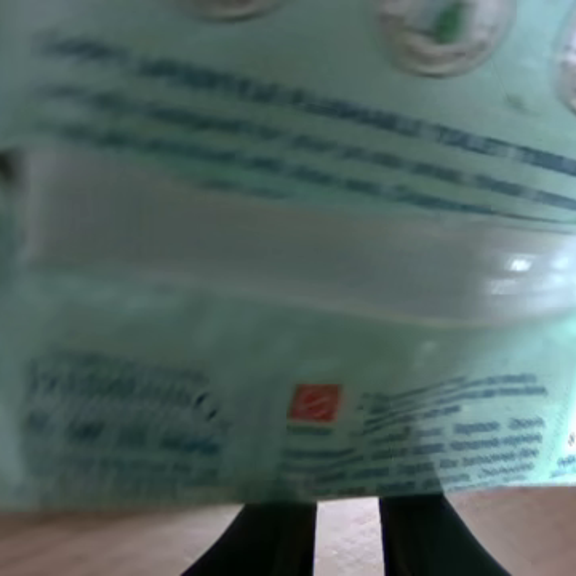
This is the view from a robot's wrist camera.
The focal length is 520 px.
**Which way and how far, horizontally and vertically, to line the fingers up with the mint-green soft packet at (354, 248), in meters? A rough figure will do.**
Adjust 0.00 metres right and 0.05 metres up.

